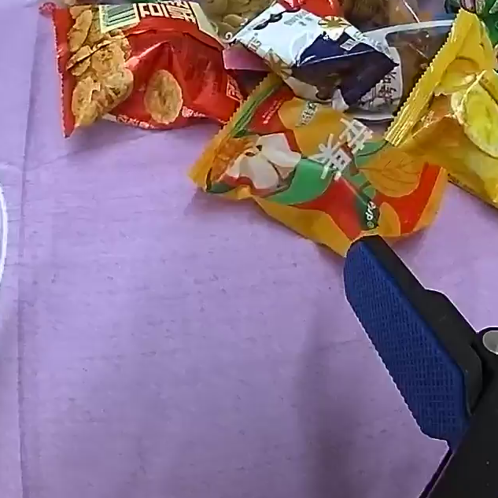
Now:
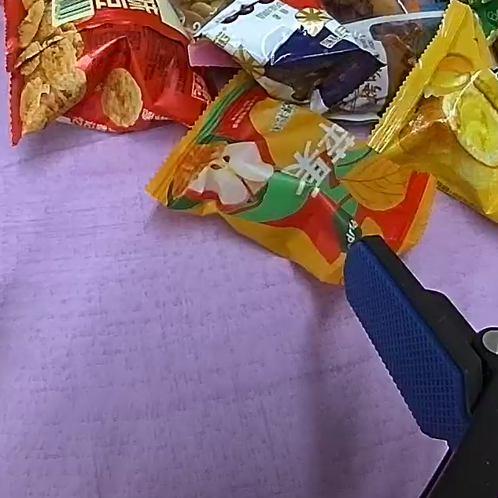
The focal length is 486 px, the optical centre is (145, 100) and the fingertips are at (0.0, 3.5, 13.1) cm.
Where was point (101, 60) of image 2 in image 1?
[146, 62]
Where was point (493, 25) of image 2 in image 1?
out of view
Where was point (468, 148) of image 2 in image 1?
[475, 141]
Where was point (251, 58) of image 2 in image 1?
[280, 60]
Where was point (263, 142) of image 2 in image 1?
[291, 133]
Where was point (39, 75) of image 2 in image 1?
[90, 75]
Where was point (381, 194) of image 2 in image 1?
[396, 182]
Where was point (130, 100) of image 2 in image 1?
[171, 99]
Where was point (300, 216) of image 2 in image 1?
[324, 199]
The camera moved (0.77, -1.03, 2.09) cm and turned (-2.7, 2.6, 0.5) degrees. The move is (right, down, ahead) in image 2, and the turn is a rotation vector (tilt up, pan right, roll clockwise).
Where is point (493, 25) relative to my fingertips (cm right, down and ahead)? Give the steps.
Same point in image 1: out of view, so can't triangulate
Depth by eye ≈ 22.0 cm
Right of the camera ≈ 19.7 cm
Down from the camera ≈ -4.2 cm
Offset = (right, down, depth) - fingertips = (19.7, -4.2, 22.0) - (0.0, 3.5, 13.1) = (19.7, -7.7, 8.9) cm
Between the fingers? no
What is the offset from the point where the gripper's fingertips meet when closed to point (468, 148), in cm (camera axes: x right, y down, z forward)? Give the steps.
Same point in image 1: (475, 141)
Lens distortion: large, but it has little effect on this depth
With the camera's turn undone = (475, 141) rotated by (2.7, -2.6, -0.5) degrees = (443, 114)
Disparity in y = 114 - 148 = -34 px
Pixels from centre = 114 - 100 = 14 px
Depth = (focal length · move down - pixels from centre · move ahead) / disparity = (486 · (-1.03) - 14 · 2.09) / (-34) = (-500.58 - 29.26) / (-34) = -529.84 / (-34) = 15.6 cm
Right of the camera ≈ 12.4 cm
Down from the camera ≈ 1.8 cm
Offset = (right, down, depth) - fingertips = (12.4, 1.8, 15.6) - (0.0, 3.5, 13.1) = (12.4, -1.7, 2.5) cm
Between the fingers? no
